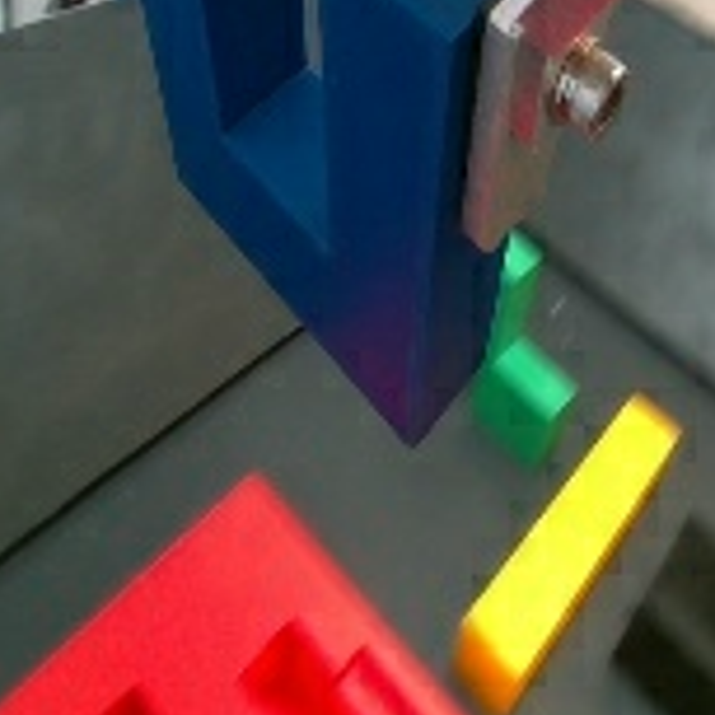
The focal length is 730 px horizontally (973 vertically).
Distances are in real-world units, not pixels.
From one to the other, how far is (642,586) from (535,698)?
104 mm

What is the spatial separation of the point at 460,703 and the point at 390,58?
352 mm

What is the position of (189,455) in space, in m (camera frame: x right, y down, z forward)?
(-0.108, 0.047, 0.481)

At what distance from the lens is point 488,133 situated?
0.12m

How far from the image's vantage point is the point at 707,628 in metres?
0.45

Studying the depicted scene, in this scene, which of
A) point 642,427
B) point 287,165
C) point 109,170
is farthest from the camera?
point 642,427

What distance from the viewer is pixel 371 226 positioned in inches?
5.73

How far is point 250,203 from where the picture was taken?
0.19 metres

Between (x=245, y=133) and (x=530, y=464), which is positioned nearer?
(x=245, y=133)

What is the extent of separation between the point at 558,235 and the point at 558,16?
0.57 meters

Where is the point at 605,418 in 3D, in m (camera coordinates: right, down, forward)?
(0.189, 0.034, 0.555)

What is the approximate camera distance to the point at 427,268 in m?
0.14

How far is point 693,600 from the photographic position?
458 mm

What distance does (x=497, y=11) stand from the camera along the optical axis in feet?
0.35

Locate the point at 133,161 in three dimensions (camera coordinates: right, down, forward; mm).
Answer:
(-144, -95, 469)

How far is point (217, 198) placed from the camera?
0.20 m

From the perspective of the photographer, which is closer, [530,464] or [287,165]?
[287,165]

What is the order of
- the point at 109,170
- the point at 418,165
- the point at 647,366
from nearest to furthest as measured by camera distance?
the point at 418,165 < the point at 109,170 < the point at 647,366

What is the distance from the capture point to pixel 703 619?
0.46 m

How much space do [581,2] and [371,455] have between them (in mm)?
407

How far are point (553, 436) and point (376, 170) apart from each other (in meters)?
0.40

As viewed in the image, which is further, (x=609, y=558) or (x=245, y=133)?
(x=609, y=558)

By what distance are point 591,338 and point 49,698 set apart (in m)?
0.45
